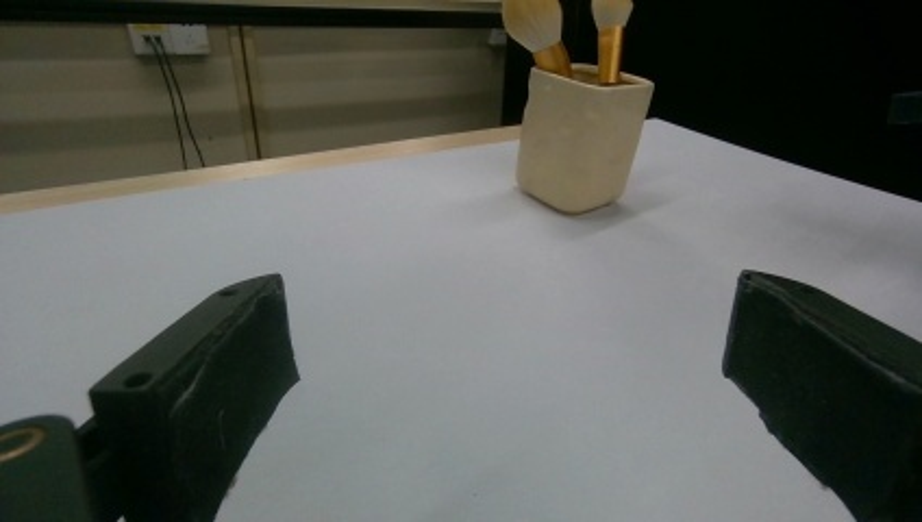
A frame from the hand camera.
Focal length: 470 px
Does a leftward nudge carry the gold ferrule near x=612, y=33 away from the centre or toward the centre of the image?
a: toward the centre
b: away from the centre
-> a: toward the centre
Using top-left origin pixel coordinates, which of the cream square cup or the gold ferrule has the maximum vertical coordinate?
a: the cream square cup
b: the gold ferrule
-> a: the cream square cup
